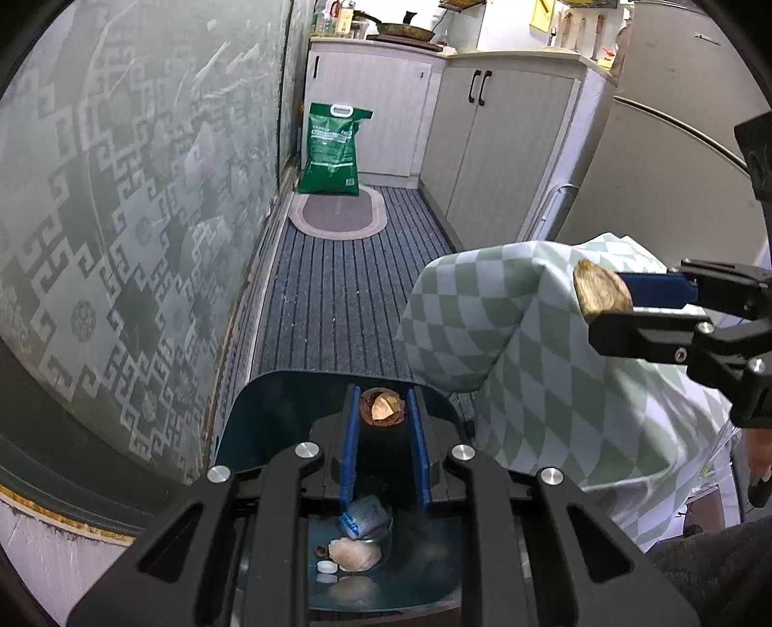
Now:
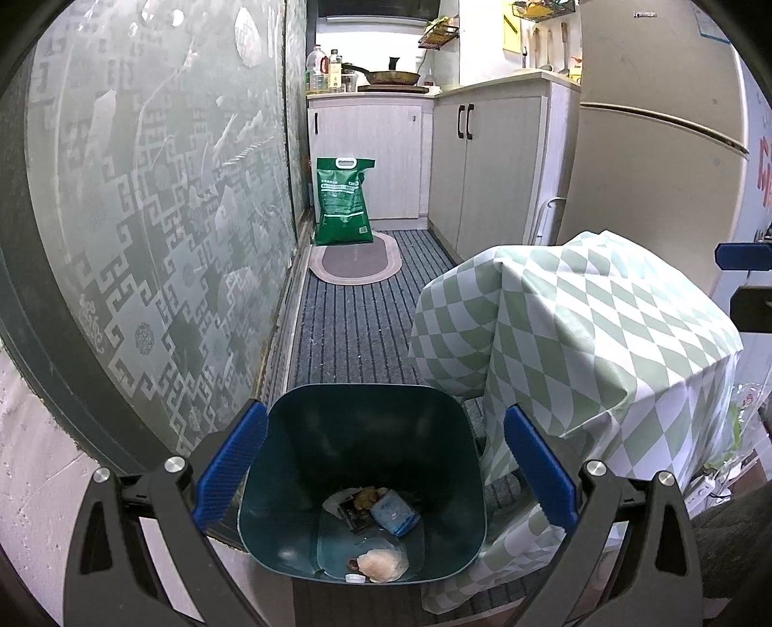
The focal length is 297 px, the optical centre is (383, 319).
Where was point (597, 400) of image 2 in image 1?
[632, 459]
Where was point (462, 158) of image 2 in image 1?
[469, 124]
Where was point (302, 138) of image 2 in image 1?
[299, 80]
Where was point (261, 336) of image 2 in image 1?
[229, 295]
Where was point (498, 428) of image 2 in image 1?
[492, 439]
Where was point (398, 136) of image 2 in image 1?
[401, 90]
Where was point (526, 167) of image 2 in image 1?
[541, 146]
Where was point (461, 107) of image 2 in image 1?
[477, 72]
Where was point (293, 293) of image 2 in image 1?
[269, 244]
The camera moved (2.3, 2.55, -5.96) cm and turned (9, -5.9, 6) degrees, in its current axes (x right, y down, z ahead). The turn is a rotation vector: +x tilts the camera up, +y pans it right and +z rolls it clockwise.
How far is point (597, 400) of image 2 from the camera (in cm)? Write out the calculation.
Same point in image 1: (632, 459)
Lens distortion: too large to triangulate
Depth ≈ 13.2 cm
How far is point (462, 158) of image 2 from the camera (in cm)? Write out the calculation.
Same point in image 1: (469, 124)
Lens distortion: too large to triangulate
Depth ≈ 94.2 cm
